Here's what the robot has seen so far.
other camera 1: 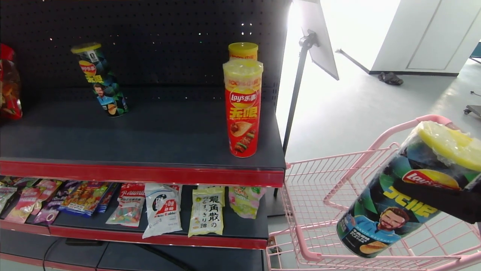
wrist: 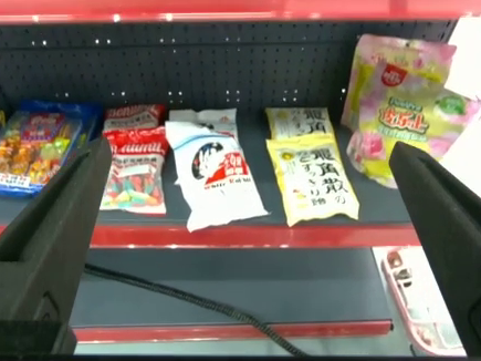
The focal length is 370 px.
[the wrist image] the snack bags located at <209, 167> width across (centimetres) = 11.6
